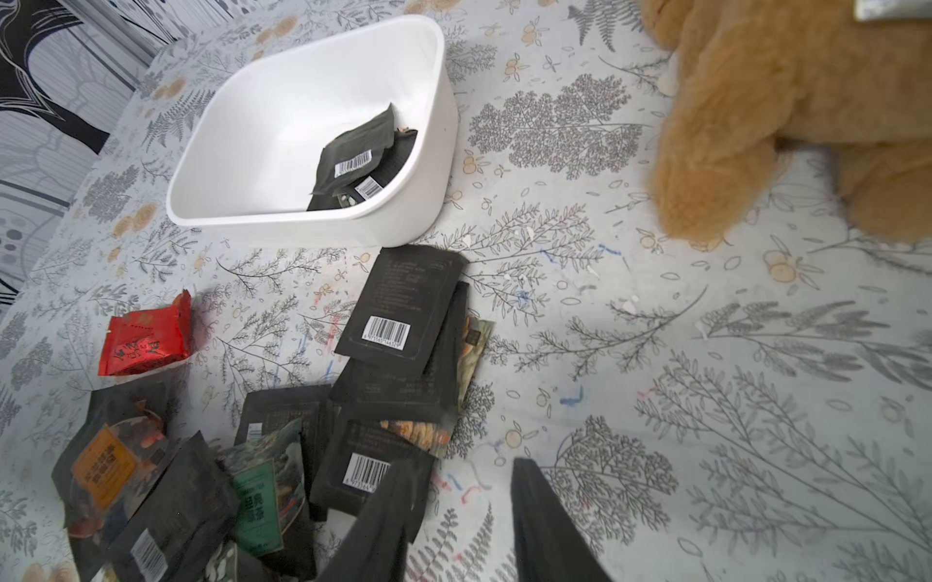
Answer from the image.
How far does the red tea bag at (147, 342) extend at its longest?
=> around 8.6 cm
